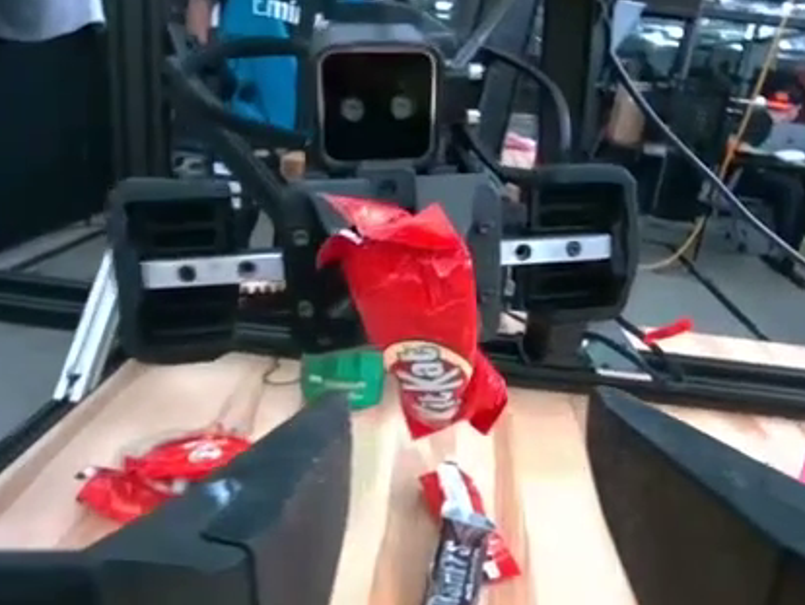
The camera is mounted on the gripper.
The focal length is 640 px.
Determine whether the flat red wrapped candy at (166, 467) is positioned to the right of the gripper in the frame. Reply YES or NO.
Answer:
NO
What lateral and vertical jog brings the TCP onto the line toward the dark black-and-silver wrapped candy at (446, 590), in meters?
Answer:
Left 0.001 m and down 0.185 m
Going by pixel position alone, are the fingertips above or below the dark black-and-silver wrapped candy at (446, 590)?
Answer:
Above
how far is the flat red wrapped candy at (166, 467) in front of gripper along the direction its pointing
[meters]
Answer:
0.217 m
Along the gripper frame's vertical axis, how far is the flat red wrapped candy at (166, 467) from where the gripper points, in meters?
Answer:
Down 0.156 m
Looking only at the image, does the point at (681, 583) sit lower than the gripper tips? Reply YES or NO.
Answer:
YES
